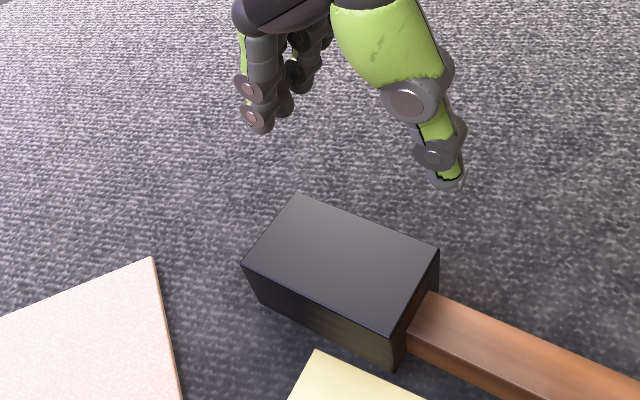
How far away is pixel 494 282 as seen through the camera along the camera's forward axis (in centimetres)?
38.8

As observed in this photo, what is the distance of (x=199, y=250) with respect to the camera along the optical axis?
45.2cm

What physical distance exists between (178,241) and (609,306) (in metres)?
0.347

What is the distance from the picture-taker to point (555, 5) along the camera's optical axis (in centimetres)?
59.0

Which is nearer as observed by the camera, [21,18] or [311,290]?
[311,290]

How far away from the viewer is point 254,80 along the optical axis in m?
0.234

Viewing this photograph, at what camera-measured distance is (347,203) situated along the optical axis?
1.504 ft

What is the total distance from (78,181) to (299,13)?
16.85 inches

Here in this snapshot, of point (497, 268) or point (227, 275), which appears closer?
point (497, 268)

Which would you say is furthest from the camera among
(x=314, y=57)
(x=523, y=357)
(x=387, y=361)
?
(x=387, y=361)

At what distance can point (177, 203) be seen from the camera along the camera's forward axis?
0.492 metres

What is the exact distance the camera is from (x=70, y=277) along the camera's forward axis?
17.99 inches

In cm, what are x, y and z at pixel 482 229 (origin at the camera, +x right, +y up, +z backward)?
(13.2, -2.4, -41.9)

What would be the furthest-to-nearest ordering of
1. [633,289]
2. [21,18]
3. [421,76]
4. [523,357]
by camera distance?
[21,18] > [633,289] > [523,357] > [421,76]

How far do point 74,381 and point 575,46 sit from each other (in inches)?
22.05

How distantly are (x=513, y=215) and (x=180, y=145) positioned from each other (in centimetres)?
33.6

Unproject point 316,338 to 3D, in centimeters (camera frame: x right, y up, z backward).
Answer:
(-0.3, -10.3, -38.3)

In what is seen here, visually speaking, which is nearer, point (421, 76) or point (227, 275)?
point (421, 76)

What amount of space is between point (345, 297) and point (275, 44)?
0.174 m

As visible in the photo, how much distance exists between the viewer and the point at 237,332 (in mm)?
397

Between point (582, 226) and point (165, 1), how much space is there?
628mm

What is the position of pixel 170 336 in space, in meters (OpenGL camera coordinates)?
(-0.117, -0.107, -0.404)

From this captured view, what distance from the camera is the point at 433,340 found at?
0.333 metres
